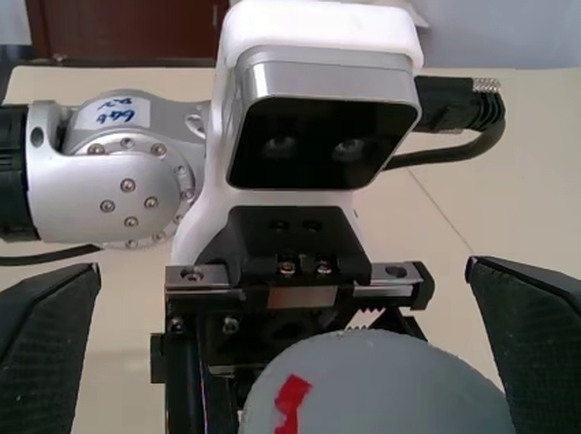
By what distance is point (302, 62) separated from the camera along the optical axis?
4.47 inches

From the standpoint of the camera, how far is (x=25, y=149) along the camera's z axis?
0.19 m

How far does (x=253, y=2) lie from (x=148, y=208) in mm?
104

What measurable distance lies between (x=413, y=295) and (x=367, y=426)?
2.90 inches

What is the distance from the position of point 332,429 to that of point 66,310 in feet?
0.15

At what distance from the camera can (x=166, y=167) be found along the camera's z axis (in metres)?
0.20

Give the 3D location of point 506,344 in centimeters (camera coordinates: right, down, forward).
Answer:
(3.5, 2.1, 9.0)

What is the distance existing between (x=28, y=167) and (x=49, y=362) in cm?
13.0

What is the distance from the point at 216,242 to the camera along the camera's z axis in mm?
156

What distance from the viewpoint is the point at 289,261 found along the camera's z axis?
0.455 feet

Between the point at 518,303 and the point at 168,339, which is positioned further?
the point at 168,339

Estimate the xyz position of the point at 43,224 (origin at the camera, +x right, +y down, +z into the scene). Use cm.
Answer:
(-9.2, 0.3, 19.3)

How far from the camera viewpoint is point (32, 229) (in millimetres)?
197

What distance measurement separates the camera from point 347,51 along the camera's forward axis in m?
0.12

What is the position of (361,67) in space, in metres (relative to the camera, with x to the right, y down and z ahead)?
(0.015, -0.032, 0.117)

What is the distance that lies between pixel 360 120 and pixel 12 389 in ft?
0.28

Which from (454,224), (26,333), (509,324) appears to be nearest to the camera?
(26,333)

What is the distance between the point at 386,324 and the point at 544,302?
2.87 inches

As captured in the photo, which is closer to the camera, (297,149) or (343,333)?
(343,333)

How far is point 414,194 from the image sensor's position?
0.51 metres

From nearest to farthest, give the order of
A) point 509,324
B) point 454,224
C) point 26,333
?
point 26,333
point 509,324
point 454,224

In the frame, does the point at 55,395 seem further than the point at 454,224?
No

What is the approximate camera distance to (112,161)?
188 millimetres
